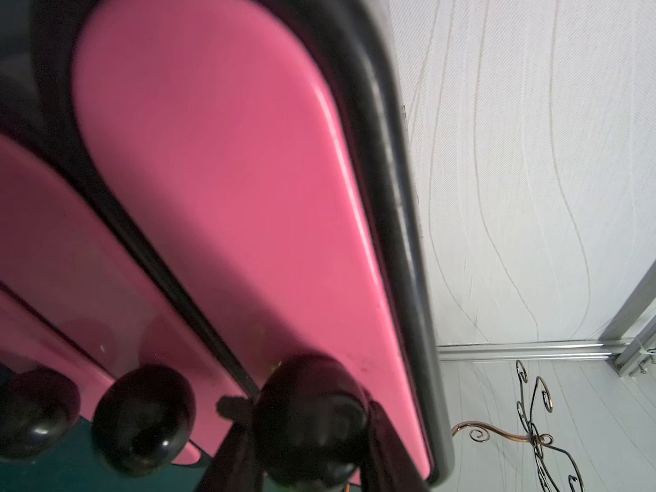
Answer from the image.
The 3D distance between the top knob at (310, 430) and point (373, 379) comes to 26 mm.
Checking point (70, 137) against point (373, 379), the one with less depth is point (70, 137).
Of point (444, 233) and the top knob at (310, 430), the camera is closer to the top knob at (310, 430).
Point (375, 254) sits 63 mm from the camera.
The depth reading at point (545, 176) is 416 mm.
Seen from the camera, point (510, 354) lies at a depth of 771 mm.
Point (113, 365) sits 108 mm from the camera.
